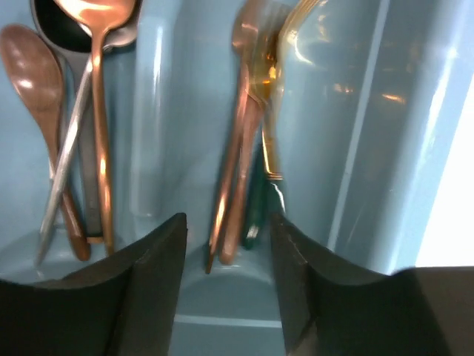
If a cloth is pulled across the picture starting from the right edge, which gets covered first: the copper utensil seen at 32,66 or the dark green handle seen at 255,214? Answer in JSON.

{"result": "the dark green handle"}

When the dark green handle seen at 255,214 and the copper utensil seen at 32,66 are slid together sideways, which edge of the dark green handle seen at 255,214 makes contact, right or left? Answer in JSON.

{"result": "left"}

